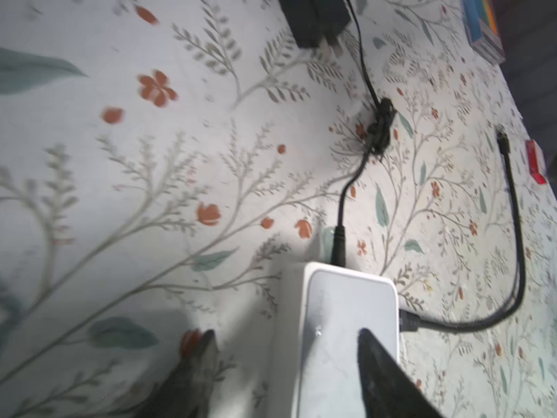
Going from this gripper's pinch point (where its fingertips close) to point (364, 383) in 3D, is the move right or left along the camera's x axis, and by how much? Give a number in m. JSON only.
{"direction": "right", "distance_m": 0.028}

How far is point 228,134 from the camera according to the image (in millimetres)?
127

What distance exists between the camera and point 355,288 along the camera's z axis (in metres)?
0.121

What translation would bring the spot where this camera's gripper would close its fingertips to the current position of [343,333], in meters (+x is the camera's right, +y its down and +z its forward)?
(0.029, 0.005, 0.018)

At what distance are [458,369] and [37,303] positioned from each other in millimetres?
273

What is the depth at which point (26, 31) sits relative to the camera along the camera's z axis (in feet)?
0.305

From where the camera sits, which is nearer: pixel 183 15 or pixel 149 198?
pixel 149 198

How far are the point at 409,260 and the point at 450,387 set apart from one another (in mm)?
100

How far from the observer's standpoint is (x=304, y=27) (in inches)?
6.24

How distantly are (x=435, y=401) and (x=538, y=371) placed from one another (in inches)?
8.74

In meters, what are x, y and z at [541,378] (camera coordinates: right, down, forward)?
(0.316, 0.190, 0.270)

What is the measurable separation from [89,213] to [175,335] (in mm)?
56

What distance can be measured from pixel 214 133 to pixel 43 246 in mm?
79

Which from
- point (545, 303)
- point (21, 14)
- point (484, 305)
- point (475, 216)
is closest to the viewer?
point (21, 14)

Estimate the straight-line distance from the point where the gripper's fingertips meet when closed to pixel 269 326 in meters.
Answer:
0.025

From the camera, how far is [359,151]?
18.0 cm

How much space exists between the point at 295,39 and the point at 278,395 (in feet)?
0.661

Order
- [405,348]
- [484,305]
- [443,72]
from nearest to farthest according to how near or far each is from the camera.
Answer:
[405,348]
[484,305]
[443,72]

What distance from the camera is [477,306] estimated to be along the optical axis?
0.742ft

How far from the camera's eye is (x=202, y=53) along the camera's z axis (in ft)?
0.421

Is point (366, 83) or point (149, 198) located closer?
point (149, 198)

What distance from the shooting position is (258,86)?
14.3 cm

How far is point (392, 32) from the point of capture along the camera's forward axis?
0.797ft

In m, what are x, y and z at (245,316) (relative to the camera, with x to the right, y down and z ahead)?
(-0.016, 0.048, 0.114)

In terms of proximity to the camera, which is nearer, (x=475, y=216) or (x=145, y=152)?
(x=145, y=152)

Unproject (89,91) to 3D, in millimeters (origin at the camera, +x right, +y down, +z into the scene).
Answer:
(-78, -45, 100)

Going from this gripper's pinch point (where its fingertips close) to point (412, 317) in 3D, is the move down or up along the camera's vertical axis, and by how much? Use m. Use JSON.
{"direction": "down", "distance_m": 0.019}
